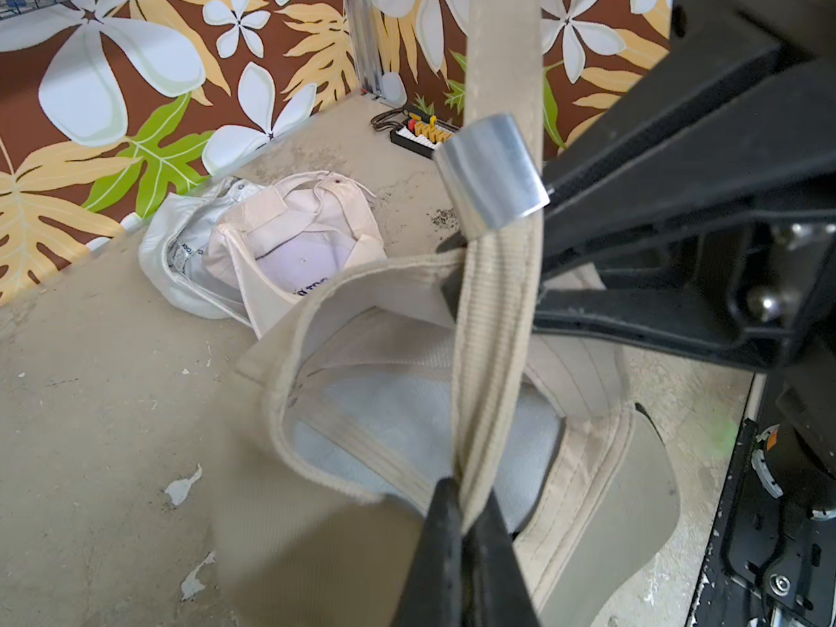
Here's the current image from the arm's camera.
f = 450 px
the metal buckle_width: 1.8 cm.
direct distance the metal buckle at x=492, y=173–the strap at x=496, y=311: 2.5 cm.
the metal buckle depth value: 8.8 cm.
